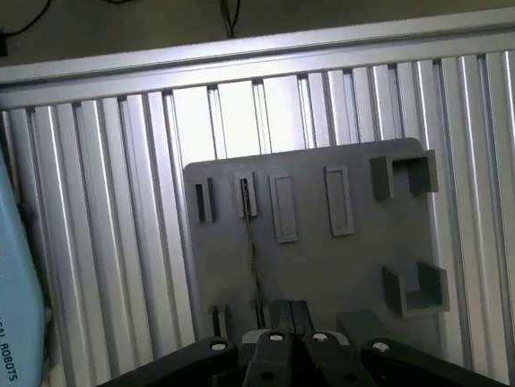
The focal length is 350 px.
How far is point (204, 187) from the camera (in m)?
0.279
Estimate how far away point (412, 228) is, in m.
0.306
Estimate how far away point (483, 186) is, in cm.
31.4
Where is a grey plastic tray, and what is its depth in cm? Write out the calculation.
Pixel: (340, 214)
Edge pixels: (191, 268), (431, 244)
Apparent size = √((431 − 191)² + (268 − 244)²) = 241 px
Real size ≈ 21.0 cm
Distance = focal length × real size ÷ apparent size = 350 × 21.0 ÷ 241 = 30.5 cm
